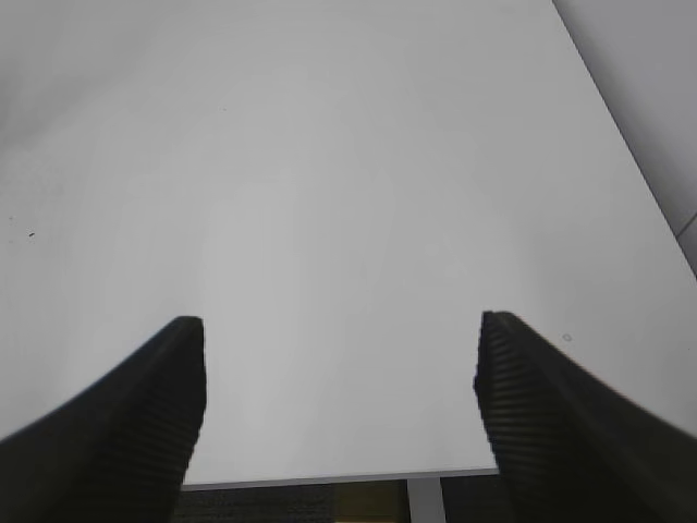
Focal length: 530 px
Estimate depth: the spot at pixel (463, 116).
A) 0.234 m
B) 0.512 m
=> B) 0.512 m
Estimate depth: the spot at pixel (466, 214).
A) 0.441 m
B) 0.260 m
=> A) 0.441 m
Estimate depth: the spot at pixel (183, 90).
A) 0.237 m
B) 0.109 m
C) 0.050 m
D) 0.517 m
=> D) 0.517 m
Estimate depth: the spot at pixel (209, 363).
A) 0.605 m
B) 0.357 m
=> B) 0.357 m
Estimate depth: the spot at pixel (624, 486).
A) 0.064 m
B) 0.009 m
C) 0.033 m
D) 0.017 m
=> A) 0.064 m
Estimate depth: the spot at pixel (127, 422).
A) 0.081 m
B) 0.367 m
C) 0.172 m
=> A) 0.081 m
